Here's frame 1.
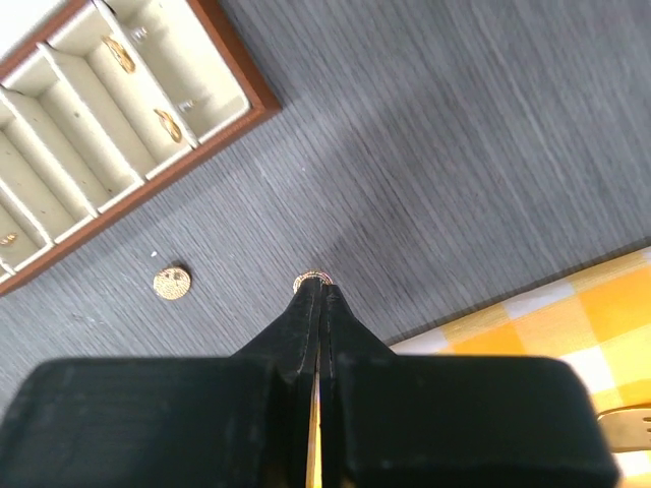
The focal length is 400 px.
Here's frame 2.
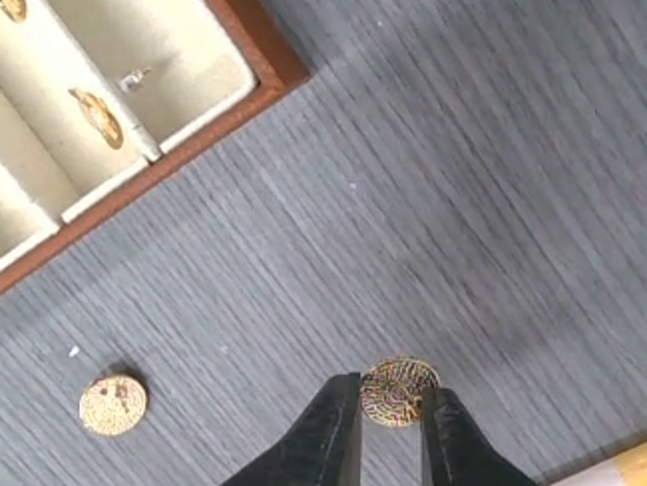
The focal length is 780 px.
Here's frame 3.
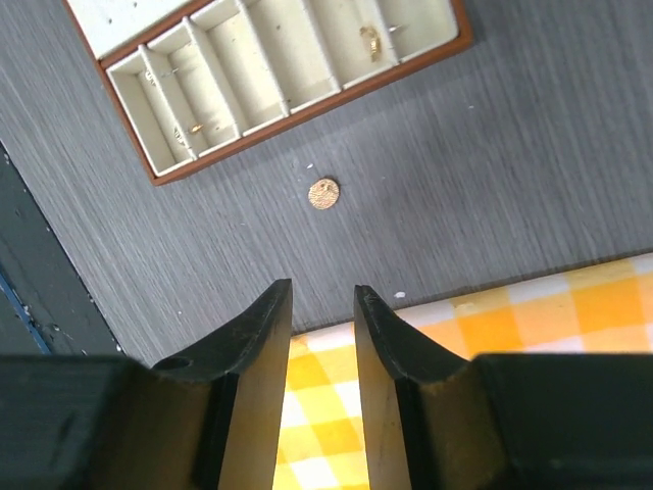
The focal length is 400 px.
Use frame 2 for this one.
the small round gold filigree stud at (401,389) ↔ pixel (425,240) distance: 1.3 inches
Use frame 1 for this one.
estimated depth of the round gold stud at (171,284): 6.8 inches
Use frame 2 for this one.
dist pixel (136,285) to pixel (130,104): 1.8 inches
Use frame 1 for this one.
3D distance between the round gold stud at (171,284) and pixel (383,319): 3.7 inches
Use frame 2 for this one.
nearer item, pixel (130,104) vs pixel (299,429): pixel (299,429)
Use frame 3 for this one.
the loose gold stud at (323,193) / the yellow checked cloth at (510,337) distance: 4.5 inches
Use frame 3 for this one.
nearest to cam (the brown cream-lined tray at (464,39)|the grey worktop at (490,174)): the brown cream-lined tray
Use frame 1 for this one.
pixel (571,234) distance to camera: 6.0 inches
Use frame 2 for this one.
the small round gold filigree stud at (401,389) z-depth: 6.2 inches
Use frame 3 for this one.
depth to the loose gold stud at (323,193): 7.6 inches
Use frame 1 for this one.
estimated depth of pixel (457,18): 5.3 inches
